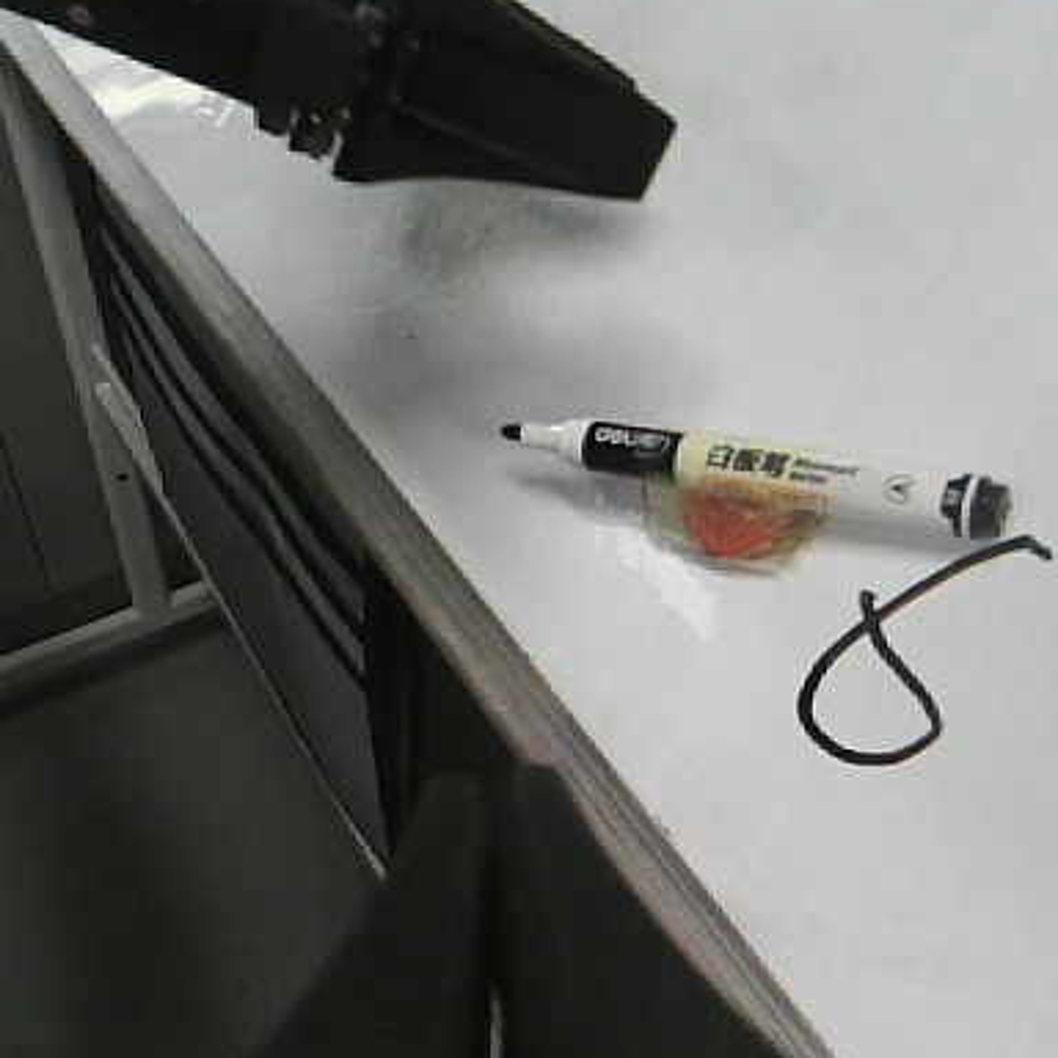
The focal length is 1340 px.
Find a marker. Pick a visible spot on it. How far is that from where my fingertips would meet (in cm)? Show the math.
Where the fingertips would meet: pixel (504, 874), depth ≈ 11.7 cm
Marker: pixel (940, 502), depth ≈ 31.4 cm
Ahead = object depth - fingertip depth = 31.4 - 11.7 = 19.7 cm
Right of the fingertips ≈ 10.3 cm
Down from the fingertips ≈ -3.3 cm
Total distance = √(ahead² + right² + down²) = √(19.7² + 10.3² + (-3.3)²) = 22.5 cm
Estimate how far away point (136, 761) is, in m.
1.361
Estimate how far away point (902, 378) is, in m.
0.349
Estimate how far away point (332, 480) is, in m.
0.454
